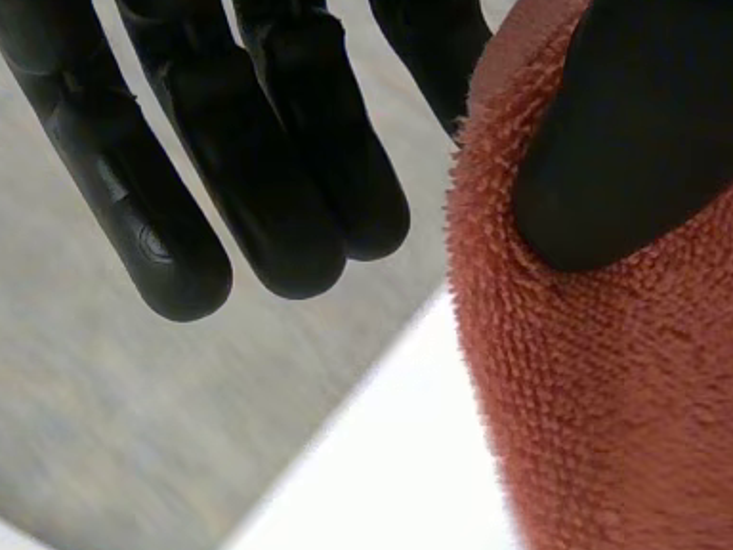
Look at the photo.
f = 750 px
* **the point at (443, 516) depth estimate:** 0.41 m.
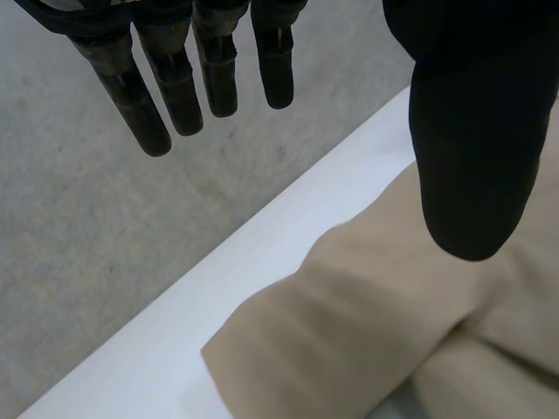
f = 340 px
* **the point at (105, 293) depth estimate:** 0.63 m.
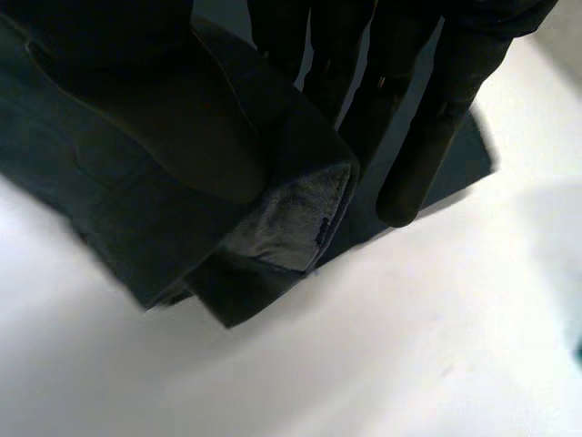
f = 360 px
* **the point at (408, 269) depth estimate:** 0.25 m.
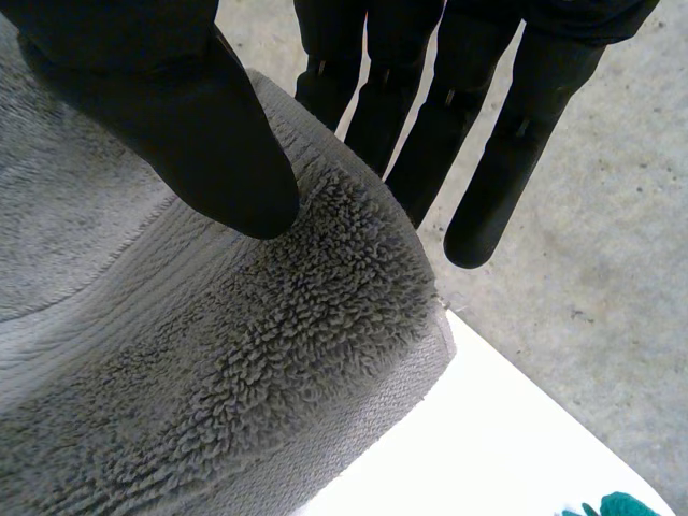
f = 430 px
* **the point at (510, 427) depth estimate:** 0.41 m.
